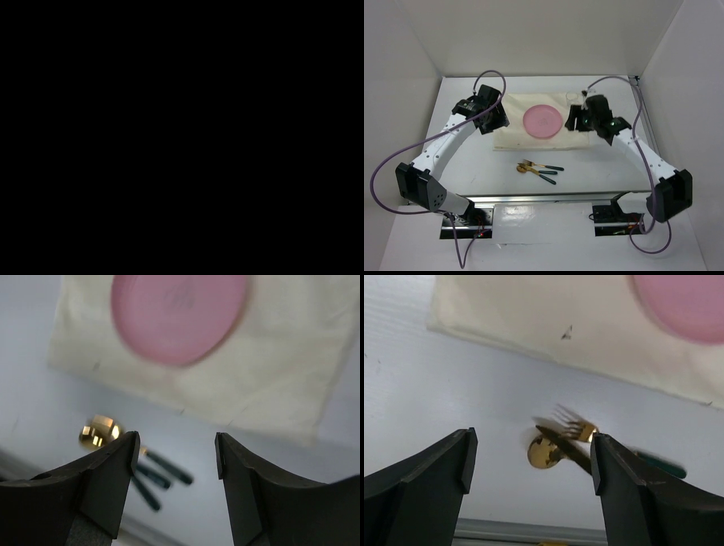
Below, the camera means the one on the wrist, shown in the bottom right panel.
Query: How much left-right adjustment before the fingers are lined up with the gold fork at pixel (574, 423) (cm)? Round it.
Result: 4 cm right to line up with the gold fork at pixel (574, 423).
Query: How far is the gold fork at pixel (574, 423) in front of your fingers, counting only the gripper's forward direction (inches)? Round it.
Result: About 5 in, forward only.
